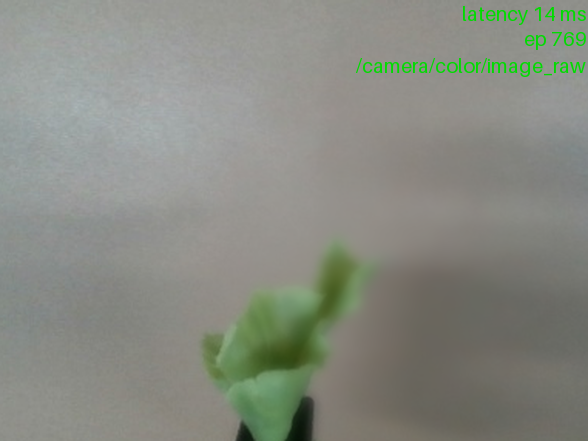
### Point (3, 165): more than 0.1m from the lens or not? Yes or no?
yes

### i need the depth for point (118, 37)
0.314m

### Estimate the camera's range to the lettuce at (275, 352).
0.146m

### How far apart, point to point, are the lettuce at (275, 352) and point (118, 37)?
0.228m

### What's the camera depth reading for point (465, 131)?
0.304m

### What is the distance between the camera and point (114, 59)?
0.316m

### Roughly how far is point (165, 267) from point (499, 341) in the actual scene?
0.184m

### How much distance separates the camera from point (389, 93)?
0.305m

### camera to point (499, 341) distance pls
0.317m

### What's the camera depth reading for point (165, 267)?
0.327m

